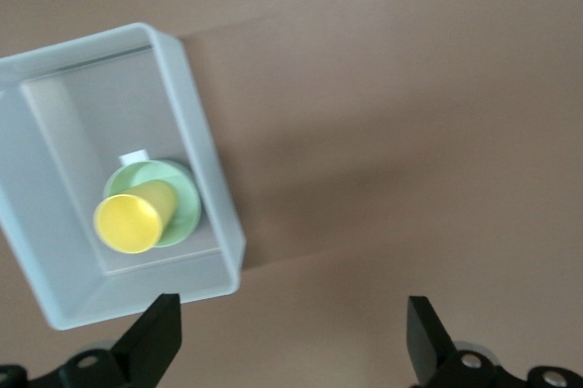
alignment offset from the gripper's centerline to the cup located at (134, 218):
Left: 21.2 cm; down: 3.7 cm
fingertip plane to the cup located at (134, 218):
28.9 cm
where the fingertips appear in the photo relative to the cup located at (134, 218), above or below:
Below
